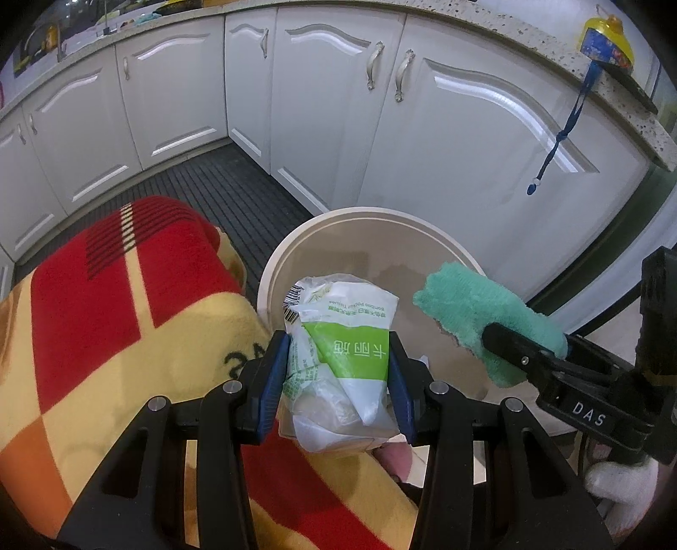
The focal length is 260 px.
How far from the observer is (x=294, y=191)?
0.853 meters

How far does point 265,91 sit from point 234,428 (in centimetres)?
92.8

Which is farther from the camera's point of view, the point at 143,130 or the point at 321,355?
the point at 143,130

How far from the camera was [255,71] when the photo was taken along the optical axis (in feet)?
2.161

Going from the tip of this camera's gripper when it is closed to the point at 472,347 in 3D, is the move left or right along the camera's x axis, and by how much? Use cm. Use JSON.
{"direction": "right", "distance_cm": 9.7}

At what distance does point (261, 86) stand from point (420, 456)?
1209mm

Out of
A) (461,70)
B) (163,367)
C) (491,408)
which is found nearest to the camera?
(491,408)

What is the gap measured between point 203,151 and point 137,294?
1251 millimetres

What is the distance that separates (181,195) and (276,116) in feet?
1.731

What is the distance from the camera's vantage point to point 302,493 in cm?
9.8

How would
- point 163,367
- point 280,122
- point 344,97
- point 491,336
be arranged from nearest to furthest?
point 163,367
point 491,336
point 344,97
point 280,122

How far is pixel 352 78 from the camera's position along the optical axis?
0.433 metres

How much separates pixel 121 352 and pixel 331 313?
137 millimetres

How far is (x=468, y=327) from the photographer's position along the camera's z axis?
158 mm

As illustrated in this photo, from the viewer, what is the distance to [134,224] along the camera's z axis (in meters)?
0.175

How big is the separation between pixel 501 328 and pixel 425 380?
9.3cm

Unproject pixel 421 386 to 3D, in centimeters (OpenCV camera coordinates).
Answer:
(3.0, 3.8, 8.0)

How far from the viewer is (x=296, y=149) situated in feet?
2.386

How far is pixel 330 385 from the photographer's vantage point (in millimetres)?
92

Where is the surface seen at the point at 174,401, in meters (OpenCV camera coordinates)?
(-0.089, 0.069, 0.112)

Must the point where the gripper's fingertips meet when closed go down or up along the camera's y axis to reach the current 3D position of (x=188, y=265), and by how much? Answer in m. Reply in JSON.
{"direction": "up", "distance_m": 0.042}

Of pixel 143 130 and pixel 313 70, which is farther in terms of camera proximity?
pixel 143 130

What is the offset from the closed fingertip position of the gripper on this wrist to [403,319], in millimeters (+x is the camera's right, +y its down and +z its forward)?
(121, 40, 314)

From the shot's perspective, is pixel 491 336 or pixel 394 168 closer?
pixel 491 336

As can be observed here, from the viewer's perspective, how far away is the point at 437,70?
30.0 centimetres

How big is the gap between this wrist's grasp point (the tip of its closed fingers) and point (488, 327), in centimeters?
10.2

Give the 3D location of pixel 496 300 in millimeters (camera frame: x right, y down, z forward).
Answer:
(107, 16, 149)
